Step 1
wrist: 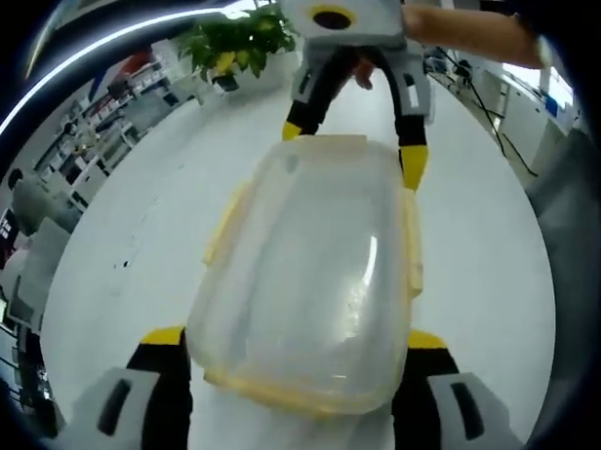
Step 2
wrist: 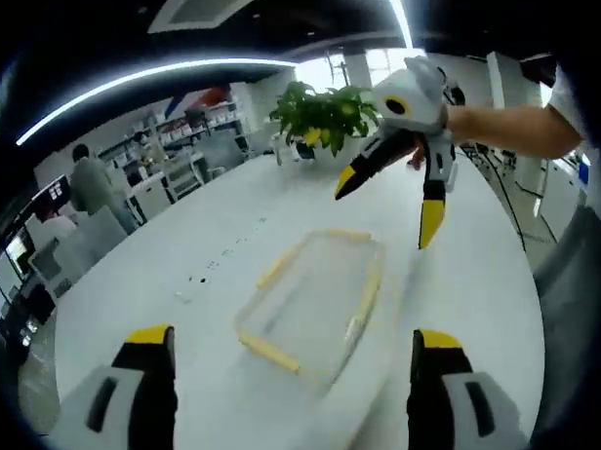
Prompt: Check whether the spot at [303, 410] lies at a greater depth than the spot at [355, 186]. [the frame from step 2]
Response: no

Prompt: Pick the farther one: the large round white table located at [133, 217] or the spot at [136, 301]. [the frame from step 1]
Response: large round white table located at [133, 217]

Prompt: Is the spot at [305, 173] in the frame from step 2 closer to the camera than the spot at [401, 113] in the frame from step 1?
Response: no

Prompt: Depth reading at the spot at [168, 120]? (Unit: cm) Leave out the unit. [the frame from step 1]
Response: 71.5

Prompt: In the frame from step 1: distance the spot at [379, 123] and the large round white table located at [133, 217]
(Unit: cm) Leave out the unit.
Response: 47.1

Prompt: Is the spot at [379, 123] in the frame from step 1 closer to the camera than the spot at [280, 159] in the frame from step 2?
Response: yes

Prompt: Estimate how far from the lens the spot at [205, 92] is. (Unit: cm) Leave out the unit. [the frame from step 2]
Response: 496.1

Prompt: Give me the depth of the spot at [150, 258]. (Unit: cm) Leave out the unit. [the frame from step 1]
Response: 22.2

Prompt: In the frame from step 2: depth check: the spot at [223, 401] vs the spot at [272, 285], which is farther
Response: spot at [272, 285]

